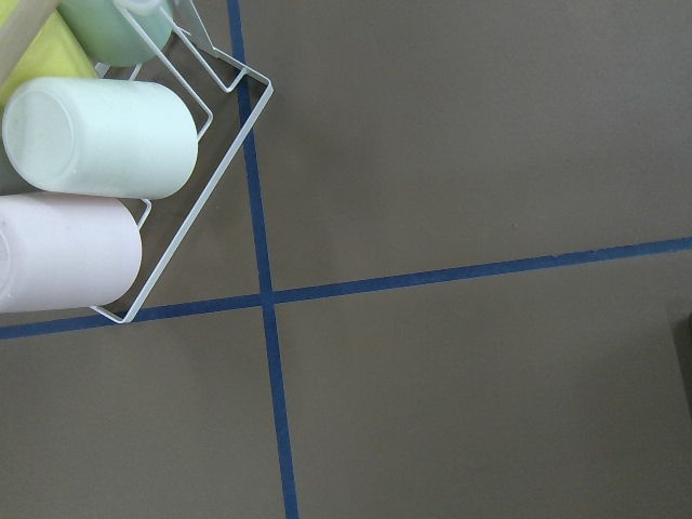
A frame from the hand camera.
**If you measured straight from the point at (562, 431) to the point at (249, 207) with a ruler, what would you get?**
30.5 cm

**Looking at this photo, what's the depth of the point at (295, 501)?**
38.8 cm

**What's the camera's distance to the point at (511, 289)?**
40.3 cm

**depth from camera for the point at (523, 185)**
41.1 cm

